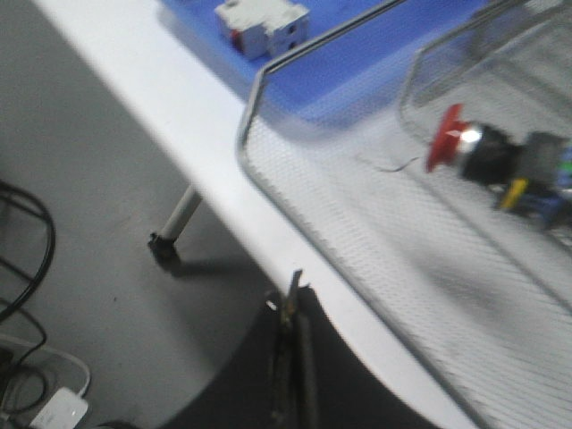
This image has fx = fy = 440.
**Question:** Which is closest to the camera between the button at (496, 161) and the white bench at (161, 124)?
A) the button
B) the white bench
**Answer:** A

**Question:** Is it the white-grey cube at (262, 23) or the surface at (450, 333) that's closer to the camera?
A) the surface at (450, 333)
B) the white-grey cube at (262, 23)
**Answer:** A

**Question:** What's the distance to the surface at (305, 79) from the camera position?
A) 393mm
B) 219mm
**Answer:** A

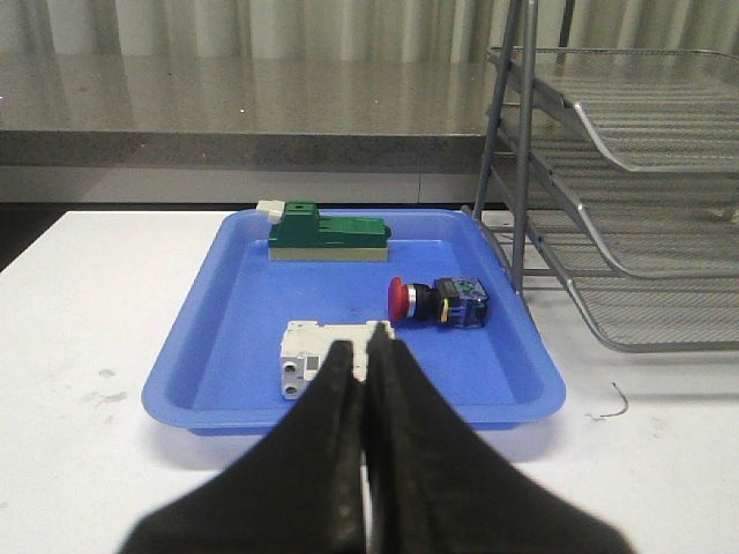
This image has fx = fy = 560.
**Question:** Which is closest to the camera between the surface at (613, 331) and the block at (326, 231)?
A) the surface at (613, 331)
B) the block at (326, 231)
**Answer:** A

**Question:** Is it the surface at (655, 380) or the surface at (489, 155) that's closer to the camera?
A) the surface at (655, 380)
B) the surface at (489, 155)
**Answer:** A

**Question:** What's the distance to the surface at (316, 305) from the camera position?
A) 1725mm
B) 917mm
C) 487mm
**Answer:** C

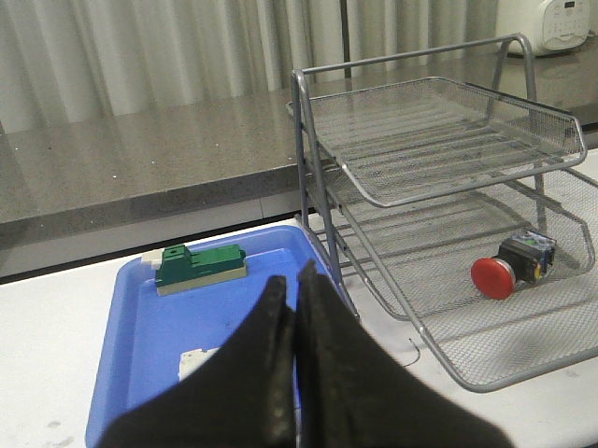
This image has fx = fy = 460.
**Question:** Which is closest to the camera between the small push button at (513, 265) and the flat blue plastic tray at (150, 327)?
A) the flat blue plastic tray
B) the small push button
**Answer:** B

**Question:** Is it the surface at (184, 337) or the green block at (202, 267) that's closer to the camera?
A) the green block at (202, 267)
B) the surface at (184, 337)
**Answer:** B

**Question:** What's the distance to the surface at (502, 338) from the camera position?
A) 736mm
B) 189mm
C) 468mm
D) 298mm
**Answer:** C

